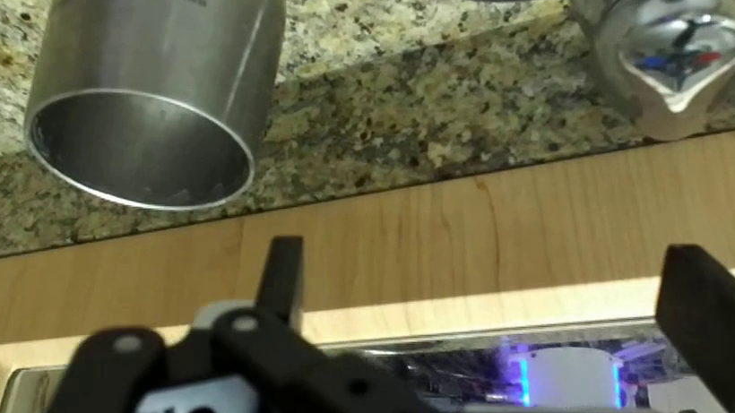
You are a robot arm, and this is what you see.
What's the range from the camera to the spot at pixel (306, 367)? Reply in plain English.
The camera is 3.9in from the spot at pixel (306, 367).

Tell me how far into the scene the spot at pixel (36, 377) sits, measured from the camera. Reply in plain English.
Approximately 15.0in.

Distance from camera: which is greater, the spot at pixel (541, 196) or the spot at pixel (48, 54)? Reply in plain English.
the spot at pixel (541, 196)

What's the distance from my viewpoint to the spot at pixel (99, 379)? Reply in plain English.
It's 3.9in away.

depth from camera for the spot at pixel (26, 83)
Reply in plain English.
Maybe 14.8in.

